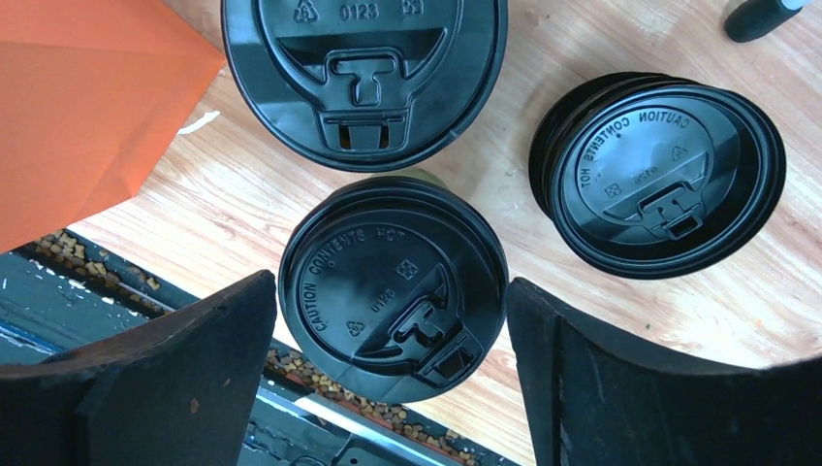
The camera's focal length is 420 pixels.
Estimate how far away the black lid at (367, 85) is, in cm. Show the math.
Real size ≈ 7.7 cm
Edge pixels: (238, 85), (492, 85)
Size in the image = 492 - 238 = 254 px
Depth = focal length · real size / size in the image = 420 · 7.7 / 254 = 12.7 cm
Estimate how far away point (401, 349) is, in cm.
15.6
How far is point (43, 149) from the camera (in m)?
0.154
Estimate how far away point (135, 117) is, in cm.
19.5
